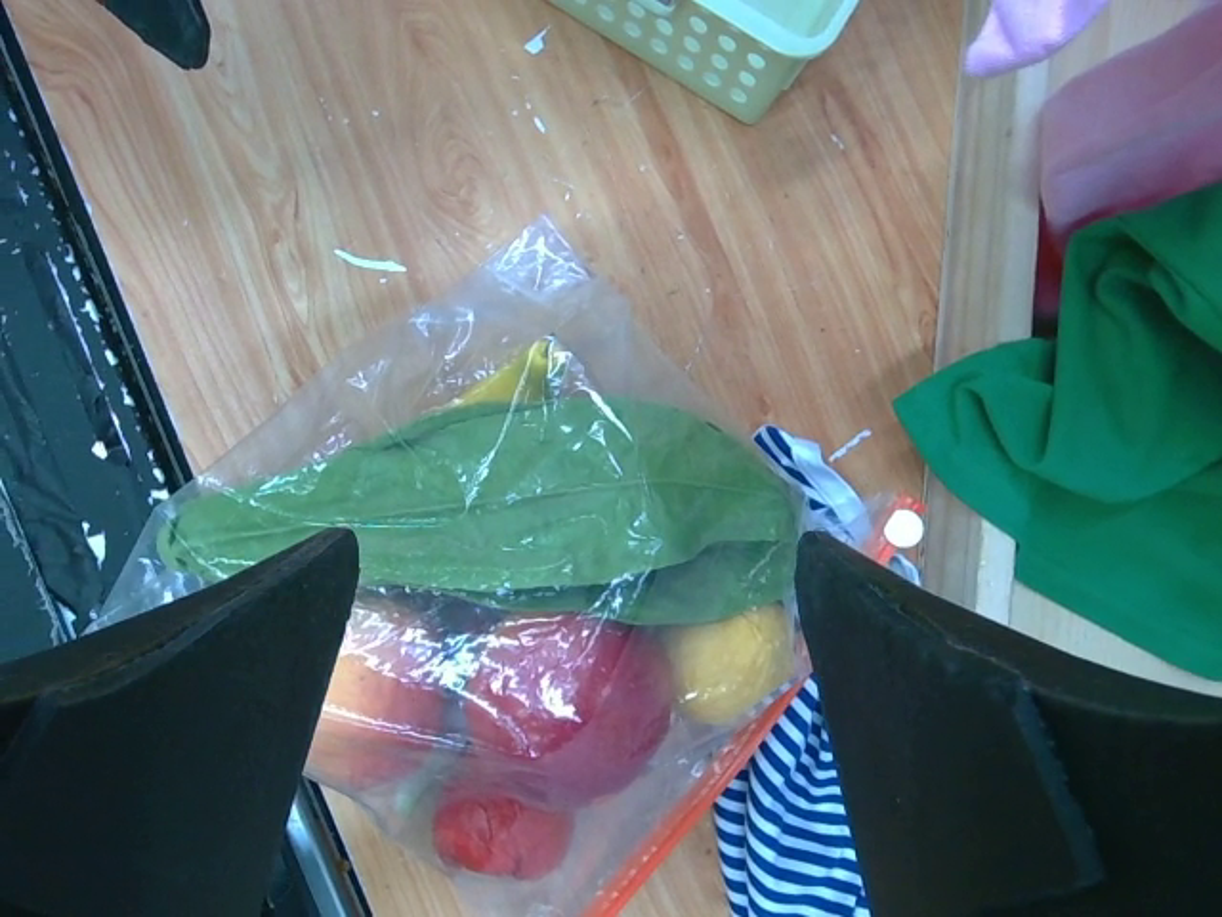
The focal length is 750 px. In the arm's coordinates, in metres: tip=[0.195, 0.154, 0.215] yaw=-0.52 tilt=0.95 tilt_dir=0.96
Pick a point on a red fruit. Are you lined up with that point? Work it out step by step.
Red fruit: pixel (493, 835)
Where the gripper would land, going straight down: (546, 535)
Error right in the picture ≈ -0.018 m
Error up in the picture ≈ -0.115 m
Picture right, in the arm's axes = (cos(yaw), sin(yaw)) = (cos(-0.52), sin(-0.52)) = (0.868, -0.497)
Picture up, in the arm's axes = (-sin(yaw), cos(yaw)) = (0.497, 0.868)
Move = error right × picture right + error up × picture up = -0.018 × (0.868, -0.497) + (-0.115) × (0.497, 0.868) = (-0.073, -0.091) m
New position = tip + move = (0.195, 0.154) + (-0.073, -0.091) = (0.122, 0.063) m
Length of the move = √((-0.073)² + (-0.091)²) = 0.117 m
Lined up (within 0.02 m)? 0.117 ≥ 0.02, so no
